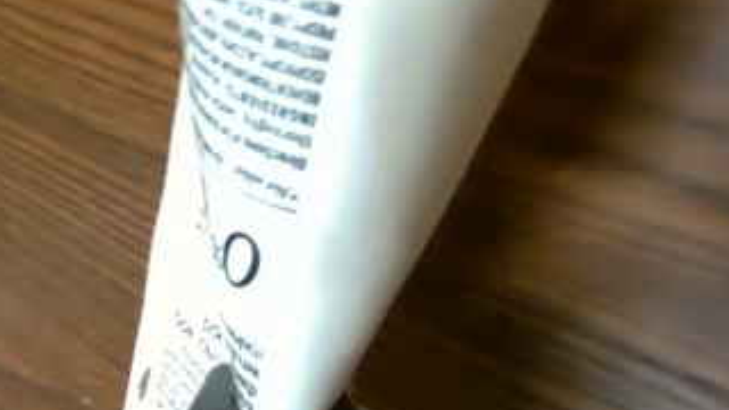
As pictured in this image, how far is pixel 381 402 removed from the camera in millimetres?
160

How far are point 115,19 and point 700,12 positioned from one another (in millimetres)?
133

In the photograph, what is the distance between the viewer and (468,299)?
14.3cm

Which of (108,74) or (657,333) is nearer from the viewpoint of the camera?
(657,333)

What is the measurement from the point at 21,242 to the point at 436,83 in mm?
197

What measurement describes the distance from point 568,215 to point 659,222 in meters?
0.014

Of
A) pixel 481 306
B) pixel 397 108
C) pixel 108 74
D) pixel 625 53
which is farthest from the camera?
pixel 108 74

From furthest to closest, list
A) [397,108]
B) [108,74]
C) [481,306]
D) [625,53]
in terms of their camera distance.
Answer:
[108,74] > [481,306] > [625,53] > [397,108]

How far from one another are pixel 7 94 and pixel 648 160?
0.593 ft

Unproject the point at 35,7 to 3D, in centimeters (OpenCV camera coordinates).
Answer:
(-9.4, -5.6, 19.7)

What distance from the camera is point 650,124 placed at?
0.119 m

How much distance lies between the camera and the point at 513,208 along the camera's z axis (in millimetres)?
134

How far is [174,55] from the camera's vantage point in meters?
0.171

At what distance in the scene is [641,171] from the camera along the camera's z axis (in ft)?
0.398

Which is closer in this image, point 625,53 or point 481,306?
point 625,53

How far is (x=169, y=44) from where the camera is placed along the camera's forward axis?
17.1 centimetres

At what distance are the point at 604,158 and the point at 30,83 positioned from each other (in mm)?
161

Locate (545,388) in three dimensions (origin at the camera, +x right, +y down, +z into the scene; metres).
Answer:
(0.031, 0.032, 0.139)

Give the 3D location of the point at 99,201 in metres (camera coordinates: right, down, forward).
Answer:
(-0.074, -0.001, 0.199)

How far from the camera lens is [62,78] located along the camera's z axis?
19.6cm

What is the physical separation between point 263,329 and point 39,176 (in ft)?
0.552

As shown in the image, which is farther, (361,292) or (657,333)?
(657,333)

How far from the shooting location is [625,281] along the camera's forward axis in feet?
0.417
